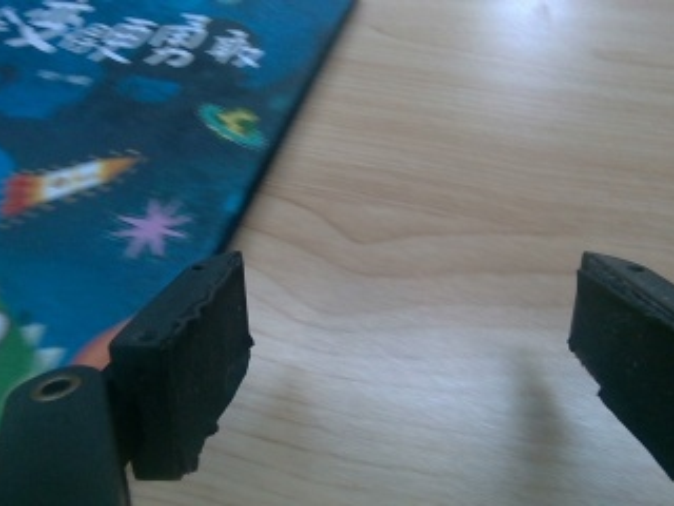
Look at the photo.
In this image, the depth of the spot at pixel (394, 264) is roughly 136 mm.
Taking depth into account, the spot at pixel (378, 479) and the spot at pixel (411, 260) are 60 mm apart.
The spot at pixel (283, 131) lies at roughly 171 mm from the camera.
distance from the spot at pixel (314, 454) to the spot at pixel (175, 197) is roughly 88 mm
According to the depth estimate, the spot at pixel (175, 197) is 147 mm from the camera.
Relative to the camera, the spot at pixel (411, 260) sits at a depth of 136 mm.
